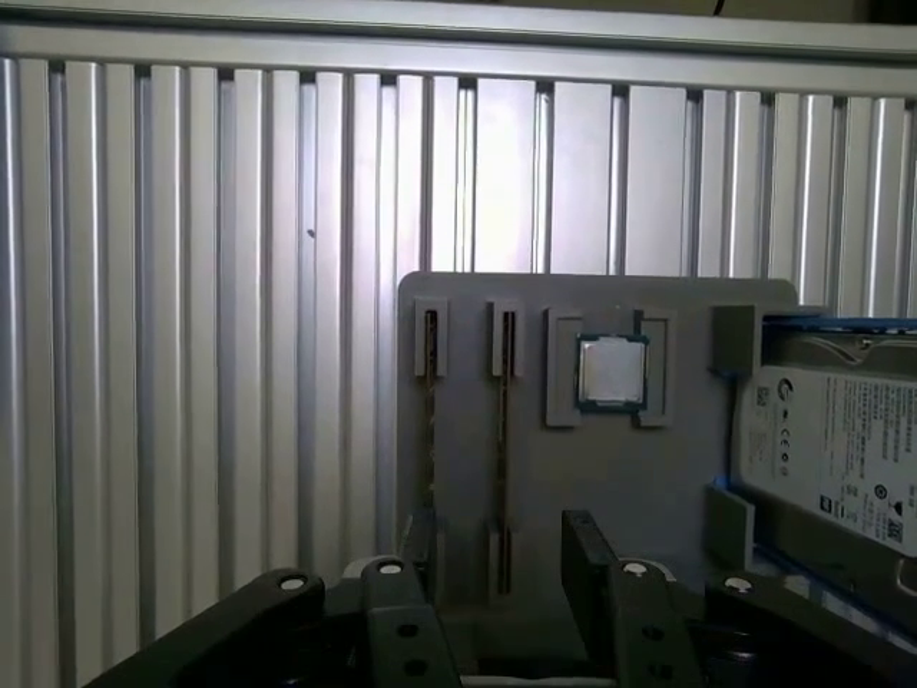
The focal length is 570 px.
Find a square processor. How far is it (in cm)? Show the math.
Pixel: (612, 359)
Endpoints: (610, 410), (613, 336)
Apparent size = √((613 - 610)² + (410 - 336)²) = 74 px
True size ≈ 3.6 cm
Distance = focal length × true size / apparent size = 570 × 3.6 / 74 = 27.7 cm
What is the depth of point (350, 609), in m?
0.104
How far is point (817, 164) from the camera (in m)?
0.295
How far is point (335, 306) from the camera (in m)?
0.284
